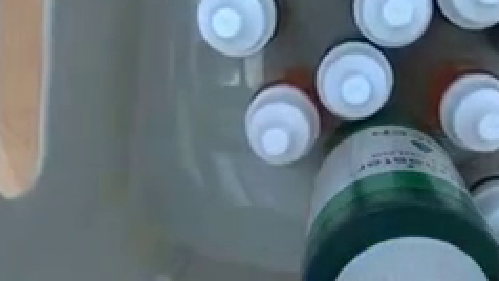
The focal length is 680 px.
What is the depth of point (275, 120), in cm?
15.4
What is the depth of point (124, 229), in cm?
19.4
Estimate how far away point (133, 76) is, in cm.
19.1
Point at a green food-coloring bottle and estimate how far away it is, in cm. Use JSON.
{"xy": [395, 256], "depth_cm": 9.6}
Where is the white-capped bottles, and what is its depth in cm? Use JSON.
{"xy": [395, 7], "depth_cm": 14.5}
